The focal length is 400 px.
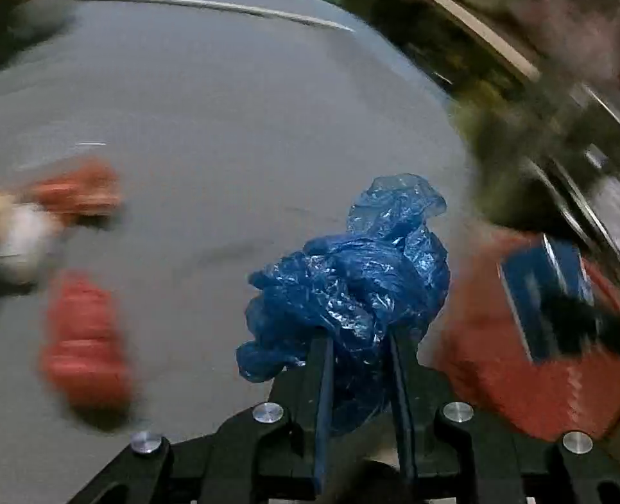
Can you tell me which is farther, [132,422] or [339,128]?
[339,128]

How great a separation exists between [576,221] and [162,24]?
71.1 centimetres

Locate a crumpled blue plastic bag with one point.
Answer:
(357, 271)

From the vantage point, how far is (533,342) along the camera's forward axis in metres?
0.185

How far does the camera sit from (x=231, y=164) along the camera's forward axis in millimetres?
324

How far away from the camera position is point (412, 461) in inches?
2.69

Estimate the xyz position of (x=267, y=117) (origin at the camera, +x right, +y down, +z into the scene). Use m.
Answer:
(-0.043, -0.128, 0.362)

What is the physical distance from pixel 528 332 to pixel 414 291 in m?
0.109

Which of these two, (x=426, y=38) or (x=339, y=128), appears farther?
(x=426, y=38)

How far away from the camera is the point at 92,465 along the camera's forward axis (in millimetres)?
187

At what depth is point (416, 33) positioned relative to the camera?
986 millimetres

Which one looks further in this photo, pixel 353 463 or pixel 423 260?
pixel 353 463

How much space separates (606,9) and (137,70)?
650 mm

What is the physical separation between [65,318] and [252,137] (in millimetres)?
225

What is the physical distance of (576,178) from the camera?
61.8cm

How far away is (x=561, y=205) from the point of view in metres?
0.572

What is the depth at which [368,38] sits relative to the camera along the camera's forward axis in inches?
18.79

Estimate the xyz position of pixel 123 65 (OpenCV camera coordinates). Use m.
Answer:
(-0.226, -0.214, 0.393)

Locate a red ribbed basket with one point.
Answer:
[549,393]
